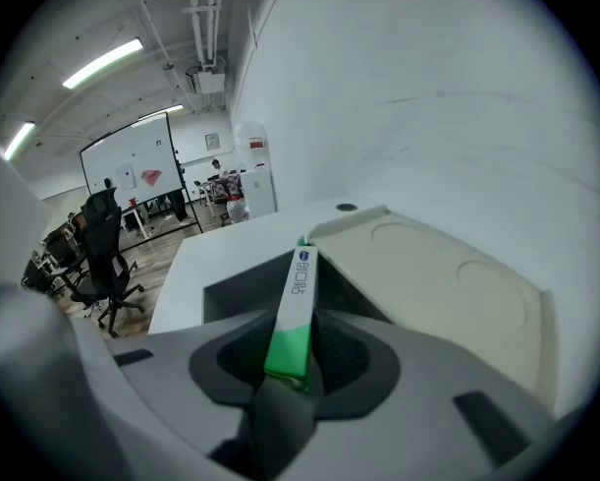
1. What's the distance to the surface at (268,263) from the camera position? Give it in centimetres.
about 12.9 centimetres
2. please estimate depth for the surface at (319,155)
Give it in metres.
about 0.609 metres
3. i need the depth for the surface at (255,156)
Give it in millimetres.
about 1213 millimetres
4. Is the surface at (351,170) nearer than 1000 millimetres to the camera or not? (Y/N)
Y
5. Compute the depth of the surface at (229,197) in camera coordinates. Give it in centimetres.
about 182.1 centimetres
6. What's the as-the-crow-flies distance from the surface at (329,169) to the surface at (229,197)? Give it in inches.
about 65.3 inches
